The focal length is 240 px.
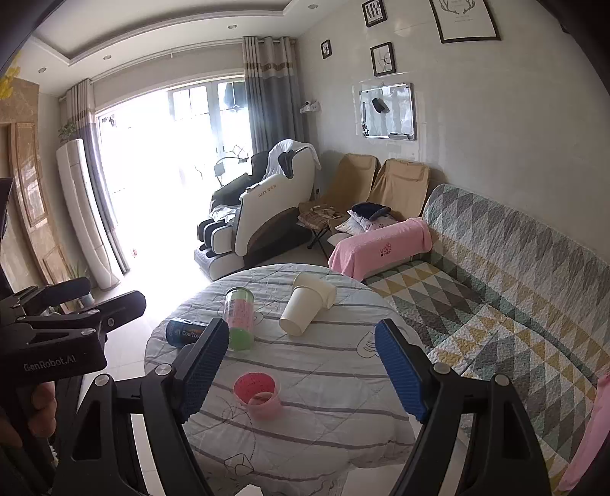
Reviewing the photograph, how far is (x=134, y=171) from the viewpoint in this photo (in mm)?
2233

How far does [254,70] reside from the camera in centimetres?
202.8

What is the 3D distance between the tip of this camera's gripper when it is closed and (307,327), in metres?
0.364

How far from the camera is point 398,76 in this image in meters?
1.197

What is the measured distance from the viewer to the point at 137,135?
2057 mm

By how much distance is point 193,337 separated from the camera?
40.4 centimetres

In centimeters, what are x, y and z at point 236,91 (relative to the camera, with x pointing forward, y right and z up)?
(231.7, -81.8, 214.1)

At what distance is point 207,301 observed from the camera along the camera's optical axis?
58.4 centimetres

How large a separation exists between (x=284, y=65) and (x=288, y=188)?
69.03 inches

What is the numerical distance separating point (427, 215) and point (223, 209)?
1.785 meters

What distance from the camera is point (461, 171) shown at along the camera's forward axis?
1.110 meters

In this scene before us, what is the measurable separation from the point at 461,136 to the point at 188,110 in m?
2.824

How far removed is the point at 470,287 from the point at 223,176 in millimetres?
2343

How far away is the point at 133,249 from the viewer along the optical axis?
261.6cm

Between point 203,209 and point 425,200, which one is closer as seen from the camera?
point 425,200

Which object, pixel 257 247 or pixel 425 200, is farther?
pixel 257 247

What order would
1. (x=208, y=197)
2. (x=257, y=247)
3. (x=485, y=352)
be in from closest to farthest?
1. (x=485, y=352)
2. (x=257, y=247)
3. (x=208, y=197)

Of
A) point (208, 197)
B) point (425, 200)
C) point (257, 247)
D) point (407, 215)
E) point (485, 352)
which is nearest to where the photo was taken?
point (485, 352)

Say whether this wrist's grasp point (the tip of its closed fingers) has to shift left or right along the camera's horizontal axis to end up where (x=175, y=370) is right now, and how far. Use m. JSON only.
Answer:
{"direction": "left", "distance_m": 0.050}

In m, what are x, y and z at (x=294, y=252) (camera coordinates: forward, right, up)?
(2.306, -0.065, 0.092)

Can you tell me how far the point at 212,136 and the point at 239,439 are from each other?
301.7cm

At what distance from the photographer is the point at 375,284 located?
1112 millimetres

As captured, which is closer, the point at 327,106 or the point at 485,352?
the point at 485,352

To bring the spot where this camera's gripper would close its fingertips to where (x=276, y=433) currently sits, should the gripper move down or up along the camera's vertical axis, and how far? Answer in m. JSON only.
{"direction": "down", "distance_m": 0.220}

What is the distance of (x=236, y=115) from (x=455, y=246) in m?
2.792

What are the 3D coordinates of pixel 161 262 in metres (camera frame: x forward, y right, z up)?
(2.400, -1.621, -0.010)

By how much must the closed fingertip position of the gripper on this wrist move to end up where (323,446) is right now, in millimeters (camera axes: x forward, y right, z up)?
(131, 30, -229)
